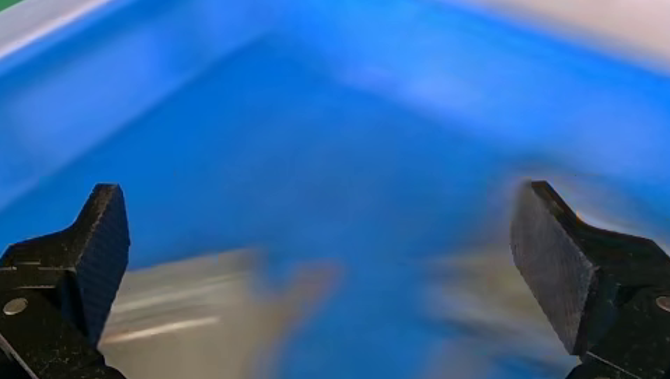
Between the spot at (164, 95) and the spot at (321, 348), the one lying at greater depth is the spot at (164, 95).
Of the spot at (174, 81) and the spot at (56, 378), the one with the larger depth is the spot at (174, 81).
Of the spot at (153, 129) and the spot at (38, 357), the one nearer the lens is the spot at (38, 357).
The spot at (34, 350) lies at roughly 9.3 cm from the camera.
Going straight from the spot at (56, 378) to the spot at (38, 357) covers 0.7 cm.
